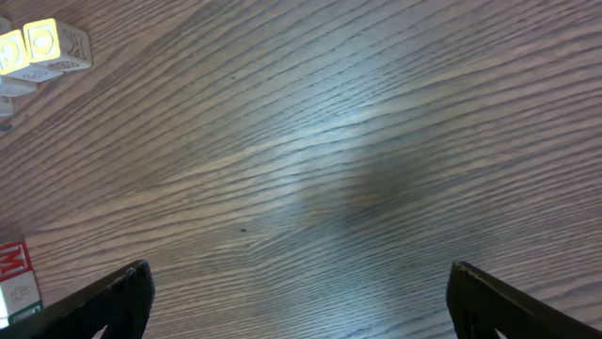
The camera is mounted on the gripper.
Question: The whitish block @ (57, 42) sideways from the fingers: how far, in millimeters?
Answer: 187mm to the left to line up with the whitish block @ (57, 42).

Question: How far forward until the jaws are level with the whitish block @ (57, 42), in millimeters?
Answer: 179mm along the approach axis.

